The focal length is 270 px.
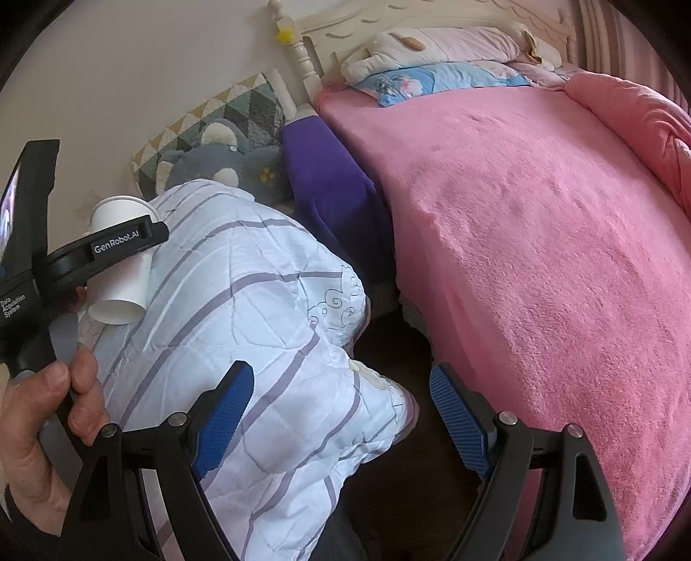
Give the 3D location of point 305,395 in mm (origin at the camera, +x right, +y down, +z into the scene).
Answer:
(-24, 67, 170)

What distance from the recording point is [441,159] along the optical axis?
40.4 centimetres

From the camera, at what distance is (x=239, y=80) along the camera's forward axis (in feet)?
2.496

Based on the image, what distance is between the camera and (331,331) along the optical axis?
0.369 meters

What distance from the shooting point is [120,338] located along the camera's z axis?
0.541 ft

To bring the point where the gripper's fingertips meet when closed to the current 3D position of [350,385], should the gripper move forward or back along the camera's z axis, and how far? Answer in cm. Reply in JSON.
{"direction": "forward", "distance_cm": 8.6}

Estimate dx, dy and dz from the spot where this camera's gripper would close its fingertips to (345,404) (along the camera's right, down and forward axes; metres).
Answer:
(0.003, 0.048, 0.066)

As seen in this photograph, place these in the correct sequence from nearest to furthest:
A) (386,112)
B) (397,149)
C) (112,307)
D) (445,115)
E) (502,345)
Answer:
1. (112,307)
2. (502,345)
3. (397,149)
4. (445,115)
5. (386,112)

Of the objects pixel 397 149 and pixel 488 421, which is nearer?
pixel 488 421

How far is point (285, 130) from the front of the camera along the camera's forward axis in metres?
0.723

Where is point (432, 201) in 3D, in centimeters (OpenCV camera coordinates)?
(14.0, -14.5, 37.3)

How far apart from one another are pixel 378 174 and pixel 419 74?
0.542 meters

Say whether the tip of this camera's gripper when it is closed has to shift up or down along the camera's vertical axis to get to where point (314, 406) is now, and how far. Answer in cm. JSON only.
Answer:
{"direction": "down", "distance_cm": 3.9}

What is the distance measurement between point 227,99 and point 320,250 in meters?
0.891

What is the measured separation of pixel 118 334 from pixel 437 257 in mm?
379

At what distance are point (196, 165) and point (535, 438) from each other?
3.197ft

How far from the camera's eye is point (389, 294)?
652 mm

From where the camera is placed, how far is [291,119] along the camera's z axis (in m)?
0.785

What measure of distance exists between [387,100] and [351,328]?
0.667m

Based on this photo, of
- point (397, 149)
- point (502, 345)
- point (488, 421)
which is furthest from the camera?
point (397, 149)

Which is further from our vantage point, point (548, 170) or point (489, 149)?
point (489, 149)

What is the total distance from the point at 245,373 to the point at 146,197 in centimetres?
114.4

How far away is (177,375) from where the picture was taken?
5.12 inches

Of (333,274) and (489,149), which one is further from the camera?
(489,149)

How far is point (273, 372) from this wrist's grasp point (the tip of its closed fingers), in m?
0.057

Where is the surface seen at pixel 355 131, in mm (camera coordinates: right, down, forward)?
(38, -415, 581)

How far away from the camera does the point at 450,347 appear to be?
13.74 inches
